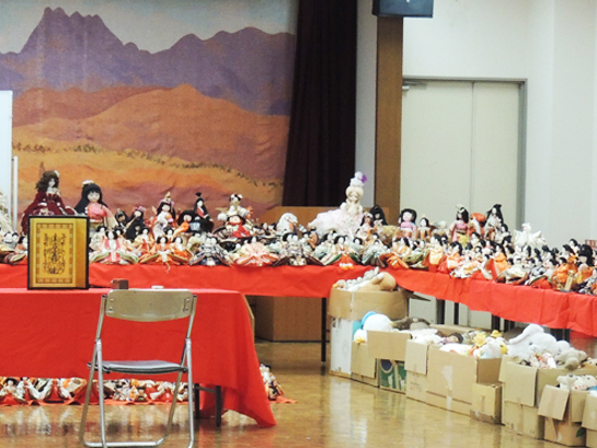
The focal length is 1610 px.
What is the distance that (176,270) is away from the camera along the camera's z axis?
407 inches

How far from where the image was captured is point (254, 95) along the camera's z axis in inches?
571

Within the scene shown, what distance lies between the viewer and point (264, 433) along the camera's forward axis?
8445 mm

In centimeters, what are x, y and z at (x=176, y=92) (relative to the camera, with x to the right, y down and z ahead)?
(-108, -117, 1430)

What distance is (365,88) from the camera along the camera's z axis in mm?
14371

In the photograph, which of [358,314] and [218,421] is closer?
[218,421]

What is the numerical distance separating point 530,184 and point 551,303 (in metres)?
5.58

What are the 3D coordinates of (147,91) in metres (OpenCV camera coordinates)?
(-1.34, -1.18, 14.22)

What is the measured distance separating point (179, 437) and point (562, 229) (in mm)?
6821

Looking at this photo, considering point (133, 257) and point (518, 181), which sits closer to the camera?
point (133, 257)

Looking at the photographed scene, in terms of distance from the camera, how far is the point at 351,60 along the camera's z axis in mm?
14539

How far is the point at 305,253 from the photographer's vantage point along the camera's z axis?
10958mm

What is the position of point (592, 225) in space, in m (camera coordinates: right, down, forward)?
(2.59, 0.01, 14.24)

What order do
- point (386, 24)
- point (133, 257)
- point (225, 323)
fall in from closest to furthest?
point (225, 323) < point (133, 257) < point (386, 24)

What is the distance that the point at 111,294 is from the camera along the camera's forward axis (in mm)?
7656

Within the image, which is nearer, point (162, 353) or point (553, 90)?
point (162, 353)

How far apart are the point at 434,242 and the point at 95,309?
11.5 feet

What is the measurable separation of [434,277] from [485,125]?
4.35 m

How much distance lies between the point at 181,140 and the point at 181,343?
6.01 meters

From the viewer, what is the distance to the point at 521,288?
9552mm

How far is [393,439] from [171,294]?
1.48m

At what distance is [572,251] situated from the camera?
950 centimetres

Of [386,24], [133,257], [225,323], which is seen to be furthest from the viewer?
[386,24]
